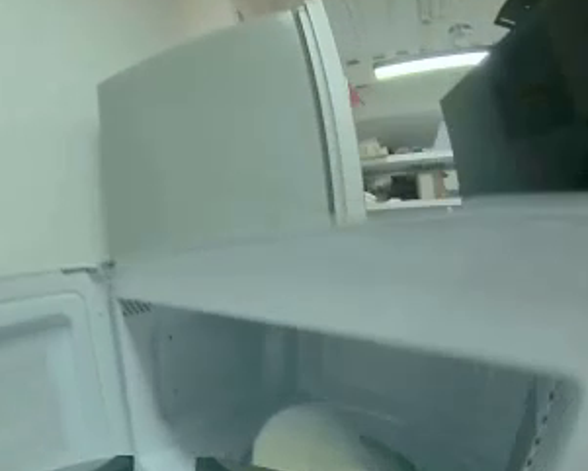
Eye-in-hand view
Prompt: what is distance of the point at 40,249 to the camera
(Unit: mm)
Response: 514 mm.

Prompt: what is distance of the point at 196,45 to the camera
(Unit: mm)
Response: 615 mm.

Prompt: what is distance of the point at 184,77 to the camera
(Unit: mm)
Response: 615 mm.

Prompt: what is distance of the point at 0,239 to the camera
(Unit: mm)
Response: 428 mm.

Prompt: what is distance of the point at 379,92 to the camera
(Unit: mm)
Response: 3409 mm.

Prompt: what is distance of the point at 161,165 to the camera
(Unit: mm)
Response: 614 mm.

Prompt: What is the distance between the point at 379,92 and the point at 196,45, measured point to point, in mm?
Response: 3224 mm.

